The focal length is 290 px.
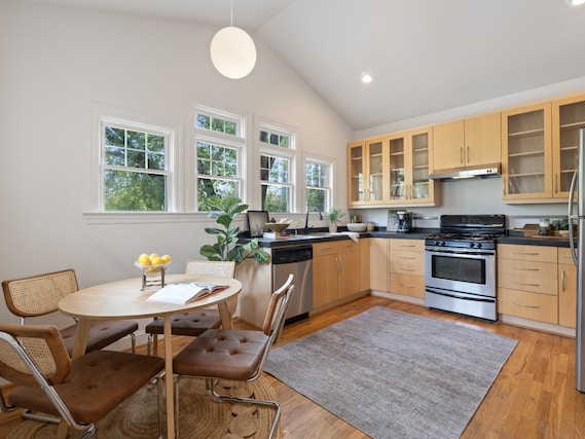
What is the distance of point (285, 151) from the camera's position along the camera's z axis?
412 cm

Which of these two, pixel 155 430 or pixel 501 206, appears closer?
pixel 155 430

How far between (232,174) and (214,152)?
1.11 ft

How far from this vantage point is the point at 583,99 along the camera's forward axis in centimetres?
312

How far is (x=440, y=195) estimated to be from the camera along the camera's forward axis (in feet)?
14.1

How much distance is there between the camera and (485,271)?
132 inches

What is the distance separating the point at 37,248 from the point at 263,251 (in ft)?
6.10

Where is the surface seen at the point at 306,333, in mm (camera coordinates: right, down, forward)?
(146, 1176, 3038)

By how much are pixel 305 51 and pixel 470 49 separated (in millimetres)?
1934

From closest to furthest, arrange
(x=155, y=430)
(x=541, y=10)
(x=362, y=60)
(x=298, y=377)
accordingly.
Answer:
(x=155, y=430), (x=298, y=377), (x=541, y=10), (x=362, y=60)

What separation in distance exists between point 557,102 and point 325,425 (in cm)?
396

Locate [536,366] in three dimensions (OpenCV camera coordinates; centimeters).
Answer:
(193, 116, 236)

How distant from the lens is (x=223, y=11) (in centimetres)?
302

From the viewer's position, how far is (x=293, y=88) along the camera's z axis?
4.22 metres

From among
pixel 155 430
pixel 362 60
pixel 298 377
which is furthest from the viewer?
pixel 362 60

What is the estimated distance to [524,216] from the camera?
3675mm

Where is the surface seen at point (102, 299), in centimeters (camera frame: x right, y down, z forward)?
(-102, 43, 156)

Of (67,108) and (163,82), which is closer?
(67,108)

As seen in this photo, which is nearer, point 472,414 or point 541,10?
point 472,414

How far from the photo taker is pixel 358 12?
3.24 meters

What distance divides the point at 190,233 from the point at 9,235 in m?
1.40

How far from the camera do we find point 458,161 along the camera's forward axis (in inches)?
153

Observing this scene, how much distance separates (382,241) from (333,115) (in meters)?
2.19
